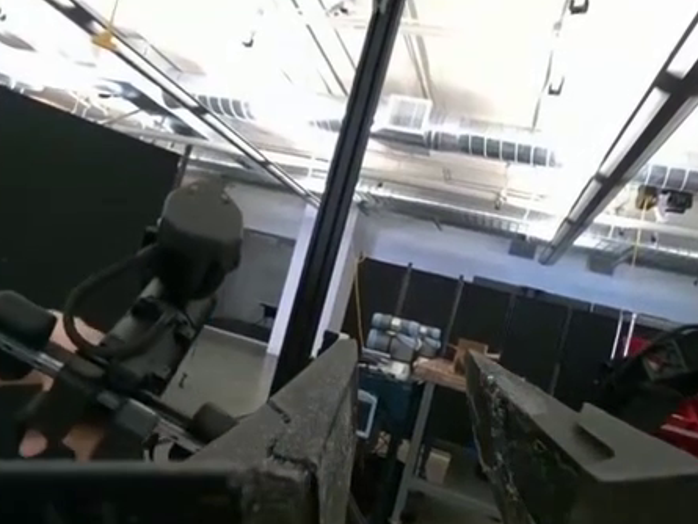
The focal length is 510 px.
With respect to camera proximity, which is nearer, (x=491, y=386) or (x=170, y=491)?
(x=170, y=491)

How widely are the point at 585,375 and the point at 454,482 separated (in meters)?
1.686

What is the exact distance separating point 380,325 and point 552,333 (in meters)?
1.892

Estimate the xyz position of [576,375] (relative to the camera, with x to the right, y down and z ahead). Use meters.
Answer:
(1.818, 0.909, 3.990)

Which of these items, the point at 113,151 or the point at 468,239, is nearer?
the point at 113,151

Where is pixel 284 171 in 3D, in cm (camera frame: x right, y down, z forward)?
(-63.0, -88.5, 502.9)

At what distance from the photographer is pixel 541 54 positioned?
3.019 meters

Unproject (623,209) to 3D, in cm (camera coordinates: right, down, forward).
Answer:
(226.2, -43.1, 412.9)

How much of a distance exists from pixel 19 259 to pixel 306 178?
3146 mm

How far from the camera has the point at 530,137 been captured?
3644 mm

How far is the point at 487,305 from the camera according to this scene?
168.18 inches

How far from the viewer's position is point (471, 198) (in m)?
4.809

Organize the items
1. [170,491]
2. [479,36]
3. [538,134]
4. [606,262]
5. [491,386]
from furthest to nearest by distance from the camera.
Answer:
[606,262] → [538,134] → [479,36] → [491,386] → [170,491]

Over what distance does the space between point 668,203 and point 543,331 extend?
138.2 cm

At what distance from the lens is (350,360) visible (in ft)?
0.311

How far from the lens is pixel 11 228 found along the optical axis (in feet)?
7.378

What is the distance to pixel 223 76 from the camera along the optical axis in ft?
13.556

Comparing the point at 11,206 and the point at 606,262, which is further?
the point at 606,262

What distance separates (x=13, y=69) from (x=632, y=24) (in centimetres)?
434.2

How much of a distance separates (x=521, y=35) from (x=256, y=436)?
130.53 inches

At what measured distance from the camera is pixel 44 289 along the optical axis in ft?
7.460

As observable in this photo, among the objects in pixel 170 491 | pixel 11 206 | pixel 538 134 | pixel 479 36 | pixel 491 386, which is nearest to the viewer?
pixel 170 491

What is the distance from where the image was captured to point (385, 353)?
2.944 m
